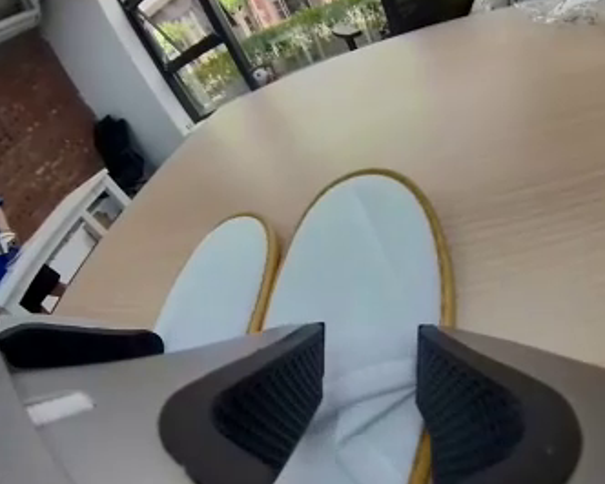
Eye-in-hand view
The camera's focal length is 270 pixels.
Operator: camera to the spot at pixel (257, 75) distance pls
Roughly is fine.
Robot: Roughly 2.22 meters from the viewpoint.
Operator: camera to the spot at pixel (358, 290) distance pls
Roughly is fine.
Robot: Roughly 0.13 meters from the viewpoint.
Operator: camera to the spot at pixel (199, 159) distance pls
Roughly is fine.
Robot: Roughly 0.47 meters from the viewpoint.
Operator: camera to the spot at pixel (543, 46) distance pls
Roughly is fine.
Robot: Roughly 0.19 meters from the viewpoint.
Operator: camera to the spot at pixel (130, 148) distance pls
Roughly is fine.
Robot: Roughly 2.86 meters from the viewpoint.
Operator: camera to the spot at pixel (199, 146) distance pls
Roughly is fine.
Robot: Roughly 0.54 meters from the viewpoint.
